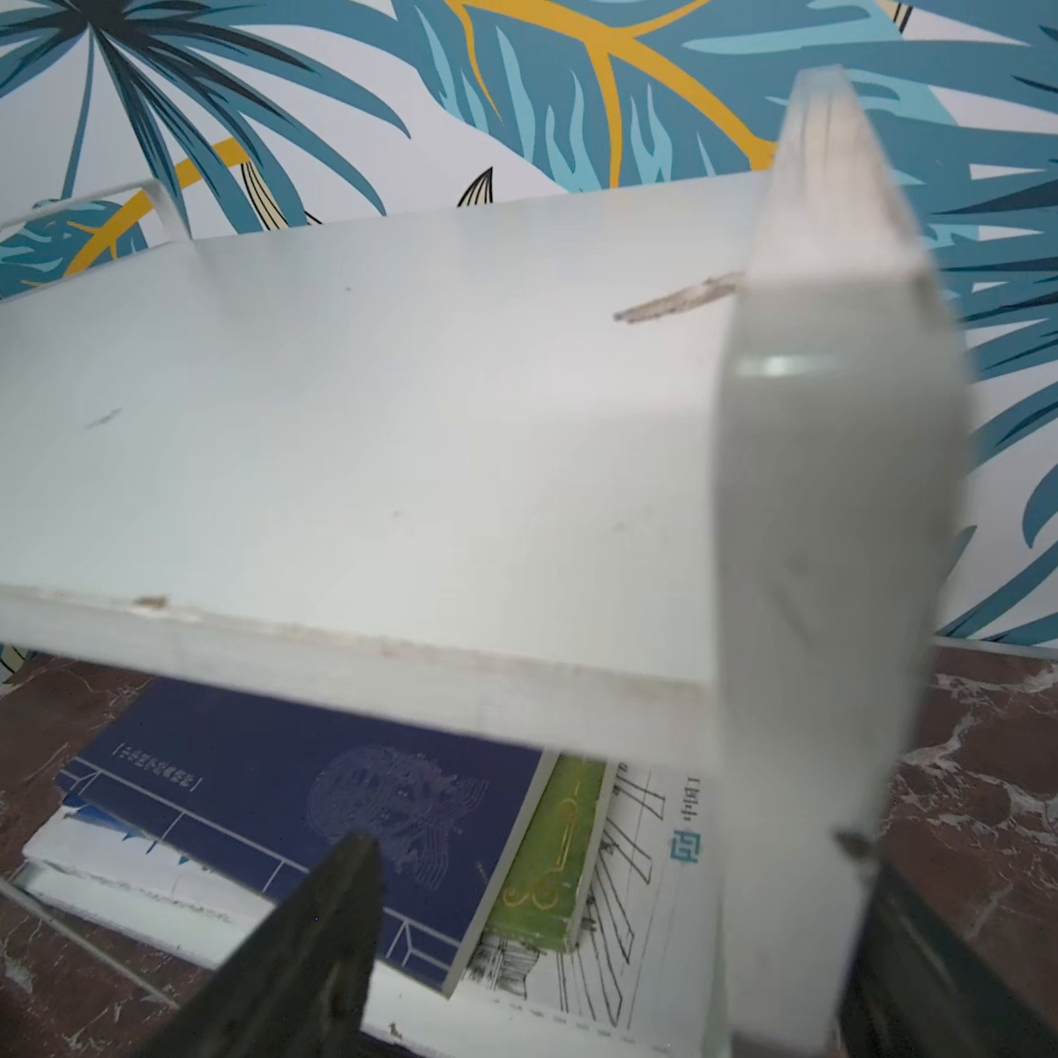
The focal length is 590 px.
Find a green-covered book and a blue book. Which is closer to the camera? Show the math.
Green-covered book: pixel (537, 909), depth: about 17.7 cm
Blue book: pixel (243, 777), depth: about 21.5 cm
Comparison: 17.7 < 21.5
Answer: green-covered book
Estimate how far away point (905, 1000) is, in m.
0.07
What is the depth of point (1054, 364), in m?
0.37
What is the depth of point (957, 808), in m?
0.37
